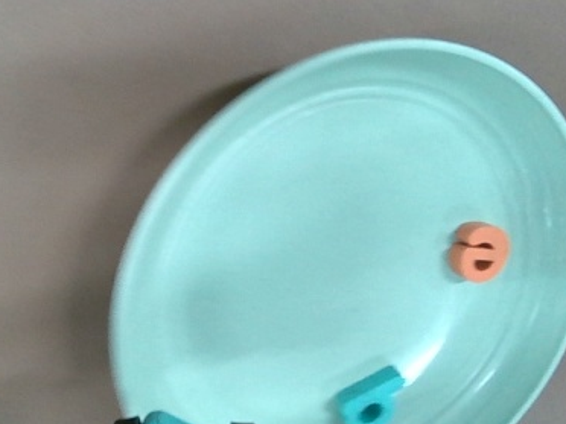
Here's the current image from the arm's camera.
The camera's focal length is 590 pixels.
The distance from the camera to point [271, 339] is 0.236 meters.
The camera sees point [61, 263] at a depth of 0.203 meters.
Point [324, 110] has a depth from the camera of 0.214 meters.
A straight line from point [324, 110] to point [379, 201] would be 0.045 meters long.
Comparing point [379, 201] with point [228, 44], the nearer to the camera is point [228, 44].
Along the camera's viewing axis, point [213, 202] is 0.208 meters out.
Point [464, 129] has a depth from the camera of 0.237 meters.
